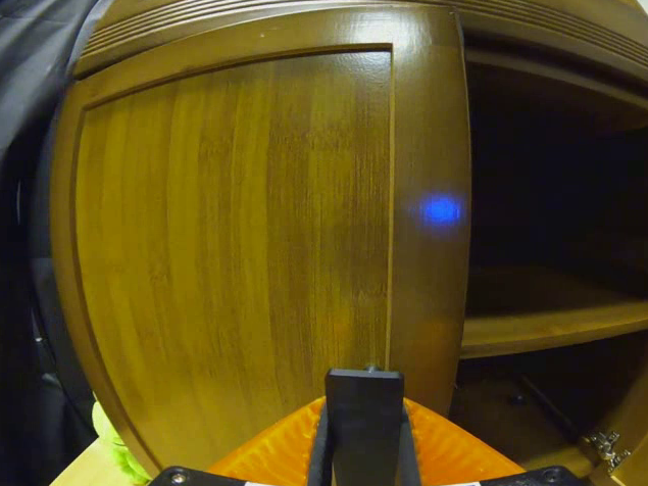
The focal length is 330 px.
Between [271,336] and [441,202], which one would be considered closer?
[441,202]

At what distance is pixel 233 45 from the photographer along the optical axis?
0.143 metres

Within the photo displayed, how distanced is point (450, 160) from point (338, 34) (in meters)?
0.093

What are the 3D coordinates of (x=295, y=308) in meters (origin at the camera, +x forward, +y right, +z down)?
(0.168, -0.015, 0.039)

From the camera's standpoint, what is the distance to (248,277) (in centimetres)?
16.8

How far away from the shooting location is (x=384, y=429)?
0.340 ft

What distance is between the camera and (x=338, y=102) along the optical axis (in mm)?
143

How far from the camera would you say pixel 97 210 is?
0.581ft

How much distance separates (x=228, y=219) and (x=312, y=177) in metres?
0.050

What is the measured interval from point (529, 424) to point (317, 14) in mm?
566

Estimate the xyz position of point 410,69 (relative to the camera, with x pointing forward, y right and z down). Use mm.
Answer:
(122, 36, -87)

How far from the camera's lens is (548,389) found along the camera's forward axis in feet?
1.223

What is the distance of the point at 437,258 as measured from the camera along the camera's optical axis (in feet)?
0.433

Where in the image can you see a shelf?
[560, 322]

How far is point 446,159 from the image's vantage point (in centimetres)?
12.6

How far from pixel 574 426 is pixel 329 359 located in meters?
0.414
